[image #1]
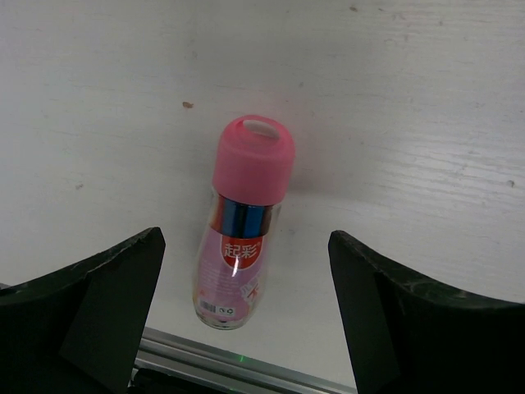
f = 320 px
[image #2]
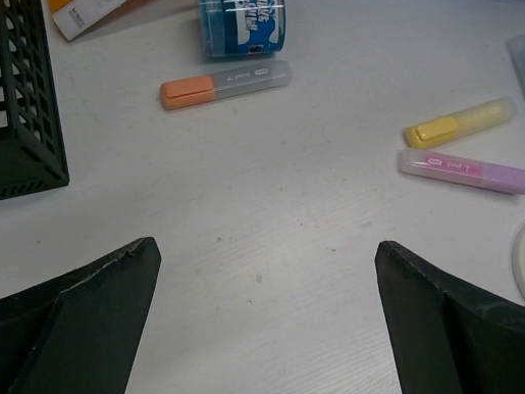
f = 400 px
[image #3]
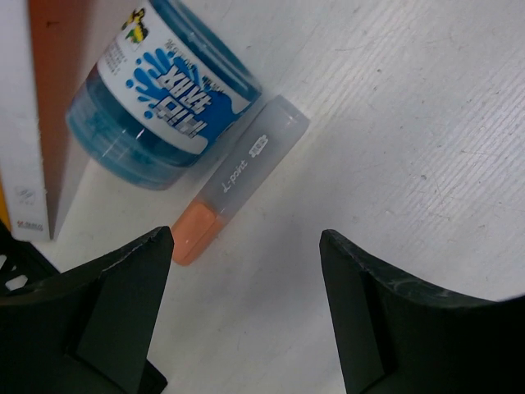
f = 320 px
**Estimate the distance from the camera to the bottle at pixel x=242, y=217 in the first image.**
176 mm or so.

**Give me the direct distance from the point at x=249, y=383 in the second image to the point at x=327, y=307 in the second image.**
I get 82 mm.

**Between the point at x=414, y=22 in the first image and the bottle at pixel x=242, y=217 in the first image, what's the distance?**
The distance is about 127 mm.

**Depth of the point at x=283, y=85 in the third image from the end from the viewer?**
Depth: 179 mm.

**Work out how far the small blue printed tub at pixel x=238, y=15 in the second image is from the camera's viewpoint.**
It's about 327 mm away.

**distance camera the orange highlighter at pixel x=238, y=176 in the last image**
Its depth is about 182 mm.

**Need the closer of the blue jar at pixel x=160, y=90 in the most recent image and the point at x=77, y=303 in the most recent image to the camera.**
The point at x=77, y=303 in the most recent image, it seems.

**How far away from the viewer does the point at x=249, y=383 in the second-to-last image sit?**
It's 295 mm away.

